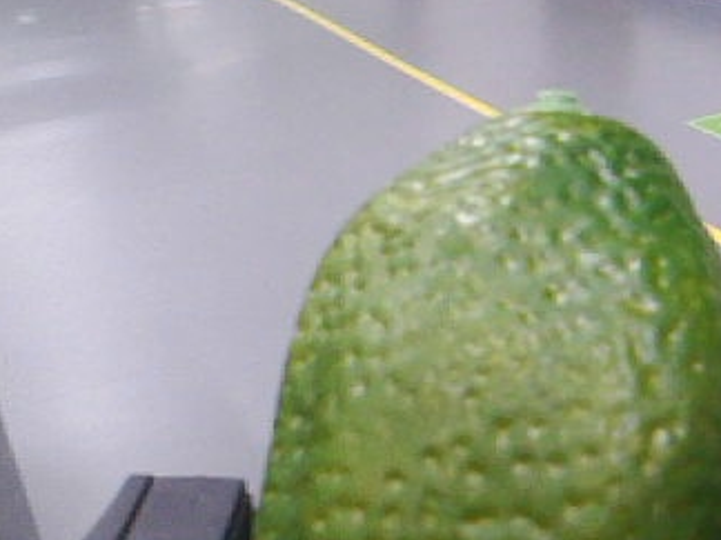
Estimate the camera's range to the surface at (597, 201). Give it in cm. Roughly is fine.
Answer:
11 centimetres
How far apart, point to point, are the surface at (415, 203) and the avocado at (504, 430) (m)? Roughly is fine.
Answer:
0.03 metres
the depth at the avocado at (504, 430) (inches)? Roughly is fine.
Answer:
4 inches
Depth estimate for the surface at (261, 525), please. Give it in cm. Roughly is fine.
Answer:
11 centimetres
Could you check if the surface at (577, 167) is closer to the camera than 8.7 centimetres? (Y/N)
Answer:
N
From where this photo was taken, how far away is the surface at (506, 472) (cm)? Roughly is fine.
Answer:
10 centimetres
